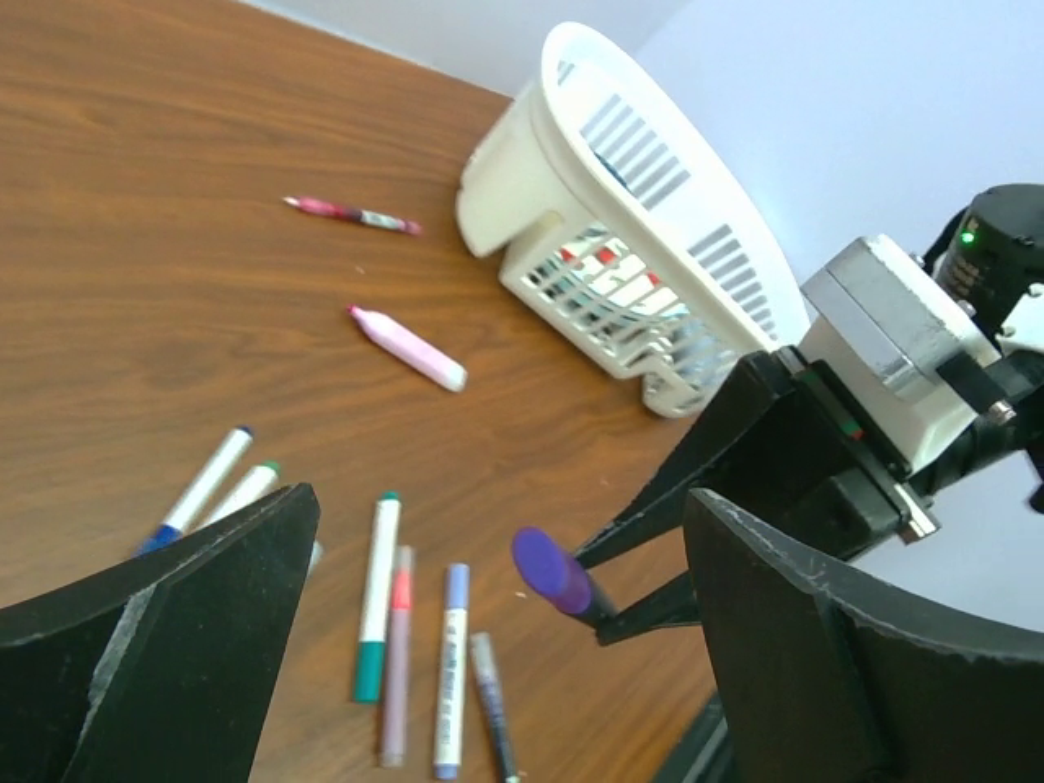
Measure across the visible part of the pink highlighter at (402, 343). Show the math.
Real size ≈ 10.2 cm
Opposite edges: (348, 307), (463, 384)
Size in the image = √((463 − 348)² + (384 − 307)²) = 138 px
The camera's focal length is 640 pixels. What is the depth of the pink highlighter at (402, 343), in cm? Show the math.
Depth = focal length × real size ÷ size in the image = 640 × 10.2 ÷ 138 = 47.3 cm
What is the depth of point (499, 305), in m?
0.598
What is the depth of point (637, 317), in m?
0.626
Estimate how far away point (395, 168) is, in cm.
57.9
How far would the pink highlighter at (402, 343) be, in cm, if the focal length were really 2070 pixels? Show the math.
Depth = focal length × real size ÷ size in the image = 2070 × 10.2 ÷ 138 = 153.0 cm
